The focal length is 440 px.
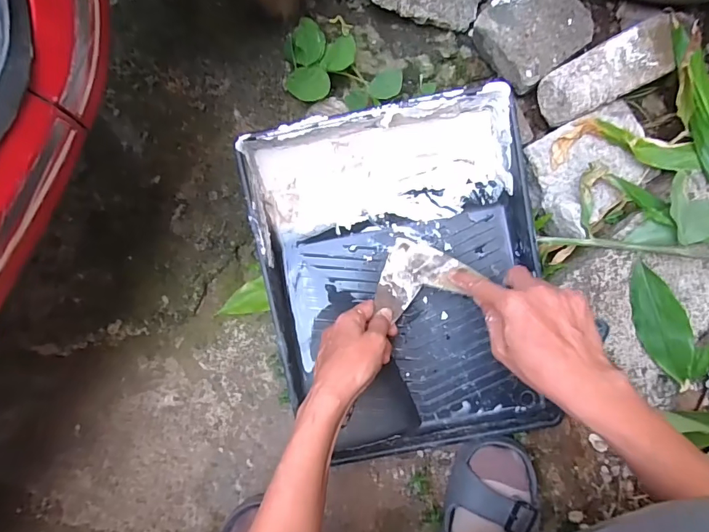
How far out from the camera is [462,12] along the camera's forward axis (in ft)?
1.746

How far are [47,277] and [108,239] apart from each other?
0.071 m

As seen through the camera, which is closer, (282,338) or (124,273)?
(282,338)

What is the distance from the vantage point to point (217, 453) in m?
0.507

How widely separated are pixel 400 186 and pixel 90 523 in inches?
19.65

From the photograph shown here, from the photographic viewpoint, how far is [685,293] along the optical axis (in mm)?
436

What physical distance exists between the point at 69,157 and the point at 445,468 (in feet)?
1.550

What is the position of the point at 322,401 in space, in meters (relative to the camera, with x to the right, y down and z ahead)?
(-0.024, 0.107, 0.351)

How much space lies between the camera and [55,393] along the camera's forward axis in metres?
0.510

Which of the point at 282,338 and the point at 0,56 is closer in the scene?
the point at 0,56

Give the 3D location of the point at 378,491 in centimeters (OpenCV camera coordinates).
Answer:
(3.0, 26.1, 50.8)

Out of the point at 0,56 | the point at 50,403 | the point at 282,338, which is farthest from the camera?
the point at 50,403

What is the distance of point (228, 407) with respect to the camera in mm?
511

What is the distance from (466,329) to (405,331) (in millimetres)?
68

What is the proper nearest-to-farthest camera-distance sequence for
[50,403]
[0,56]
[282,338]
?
[0,56] → [282,338] → [50,403]

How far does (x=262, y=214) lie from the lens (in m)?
0.465

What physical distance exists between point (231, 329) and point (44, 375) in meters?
0.201

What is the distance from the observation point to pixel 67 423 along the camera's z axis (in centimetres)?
50.8

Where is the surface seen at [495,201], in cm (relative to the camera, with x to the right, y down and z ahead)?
(15.7, -7.2, 47.4)

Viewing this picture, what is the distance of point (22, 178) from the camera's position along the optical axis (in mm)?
243

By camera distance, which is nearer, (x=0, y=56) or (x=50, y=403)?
(x=0, y=56)

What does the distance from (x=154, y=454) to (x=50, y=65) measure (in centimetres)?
41.8

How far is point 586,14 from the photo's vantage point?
0.502 m
